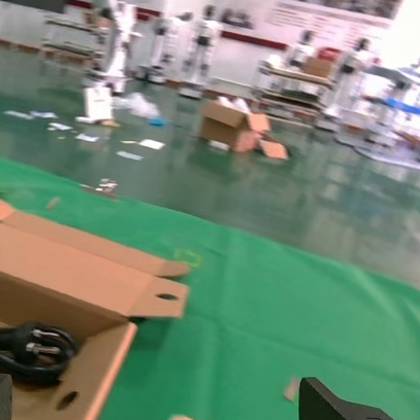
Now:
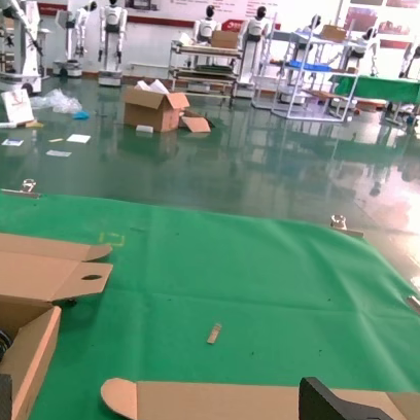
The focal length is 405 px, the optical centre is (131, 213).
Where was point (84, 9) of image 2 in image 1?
[179, 19]
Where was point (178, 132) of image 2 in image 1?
[252, 154]
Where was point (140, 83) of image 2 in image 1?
[222, 99]
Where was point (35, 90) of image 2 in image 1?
[117, 90]
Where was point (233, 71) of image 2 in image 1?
[320, 101]
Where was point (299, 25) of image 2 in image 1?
[401, 62]
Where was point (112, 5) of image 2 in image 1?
[207, 18]
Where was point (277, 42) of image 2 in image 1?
[373, 77]
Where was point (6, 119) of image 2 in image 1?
[84, 114]
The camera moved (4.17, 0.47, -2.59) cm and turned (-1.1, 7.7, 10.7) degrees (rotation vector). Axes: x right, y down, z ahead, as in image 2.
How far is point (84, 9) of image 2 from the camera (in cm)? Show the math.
Match in image 1: (179, 19)
Lens distortion: small
Without the rotation = (179, 19) rotated by (1.1, -7.7, -10.7) degrees = (87, 9)
Disparity in x = 87 − 84 = 3 px, too small to triangulate
Depth ≈ 583.0 cm
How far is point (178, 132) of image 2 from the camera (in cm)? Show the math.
Match in image 1: (252, 154)
Lens distortion: small
Without the rotation = (252, 154) rotated by (1.1, -7.7, -10.7) degrees = (182, 132)
Disparity in x = 182 − 178 = 4 px, too small to triangulate
Depth ≈ 435.3 cm
